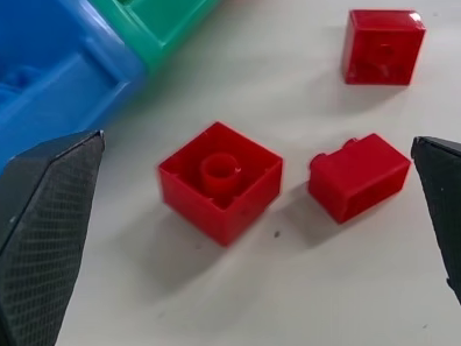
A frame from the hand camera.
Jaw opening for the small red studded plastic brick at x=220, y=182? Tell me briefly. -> roughly 4 cm
